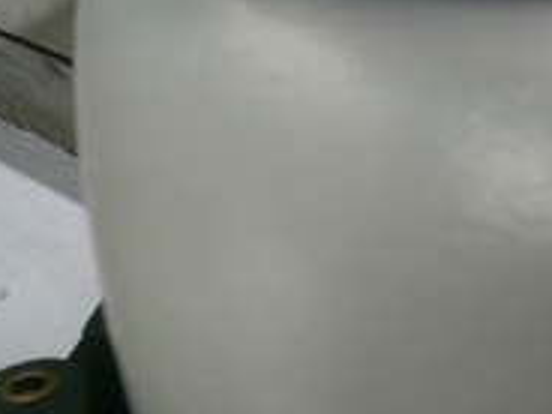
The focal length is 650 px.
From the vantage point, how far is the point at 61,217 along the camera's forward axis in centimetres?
31.2

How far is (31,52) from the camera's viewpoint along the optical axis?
270 millimetres

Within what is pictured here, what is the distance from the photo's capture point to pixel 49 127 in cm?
32.2

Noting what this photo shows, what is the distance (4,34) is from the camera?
0.27 metres

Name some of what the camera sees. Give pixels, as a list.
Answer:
- bottle (520, 283)

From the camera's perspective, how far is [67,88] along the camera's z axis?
10.88 inches

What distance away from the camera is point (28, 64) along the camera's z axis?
28.1 cm
